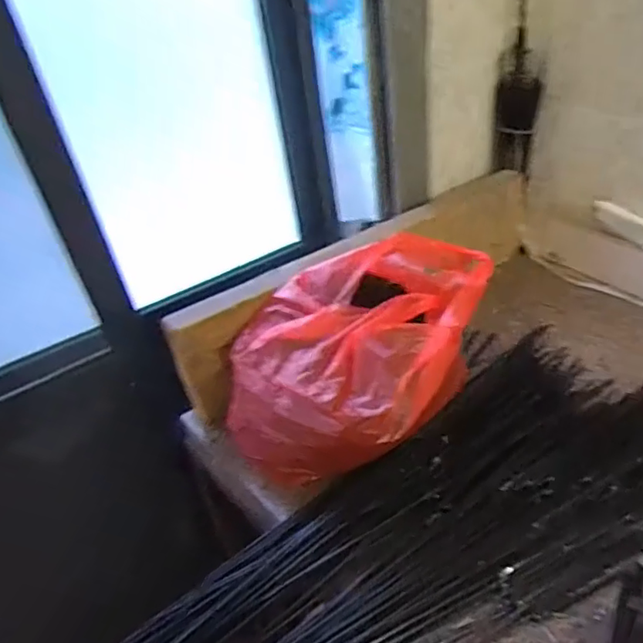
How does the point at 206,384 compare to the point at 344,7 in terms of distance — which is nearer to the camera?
the point at 206,384

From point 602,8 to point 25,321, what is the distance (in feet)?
3.585

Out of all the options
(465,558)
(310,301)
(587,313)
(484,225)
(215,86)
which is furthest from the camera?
(215,86)

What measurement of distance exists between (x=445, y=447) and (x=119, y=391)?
783 mm

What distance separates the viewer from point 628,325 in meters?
0.765

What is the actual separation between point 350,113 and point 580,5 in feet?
1.181

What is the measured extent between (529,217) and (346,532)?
0.630m

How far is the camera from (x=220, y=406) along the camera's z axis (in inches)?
27.35

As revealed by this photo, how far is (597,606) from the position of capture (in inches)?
17.37

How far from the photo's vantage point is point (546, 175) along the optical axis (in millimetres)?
890

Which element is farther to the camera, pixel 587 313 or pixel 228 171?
pixel 228 171

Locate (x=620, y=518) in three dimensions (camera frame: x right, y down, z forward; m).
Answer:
(0.284, 0.187, 0.503)

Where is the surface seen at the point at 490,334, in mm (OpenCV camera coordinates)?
(238, 19, 791)

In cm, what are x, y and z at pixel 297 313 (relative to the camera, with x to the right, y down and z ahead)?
(-2.4, -0.6, 65.4)

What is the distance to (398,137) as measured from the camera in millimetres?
791

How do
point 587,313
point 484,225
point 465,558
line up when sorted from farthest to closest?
1. point 484,225
2. point 587,313
3. point 465,558

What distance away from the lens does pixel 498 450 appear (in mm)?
574

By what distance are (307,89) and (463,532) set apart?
0.763m

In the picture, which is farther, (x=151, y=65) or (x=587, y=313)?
(x=151, y=65)

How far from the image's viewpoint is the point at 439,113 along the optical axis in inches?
32.30

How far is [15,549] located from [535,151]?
48.73 inches

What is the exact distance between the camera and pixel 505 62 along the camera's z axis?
852 mm

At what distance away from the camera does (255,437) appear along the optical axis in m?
0.586
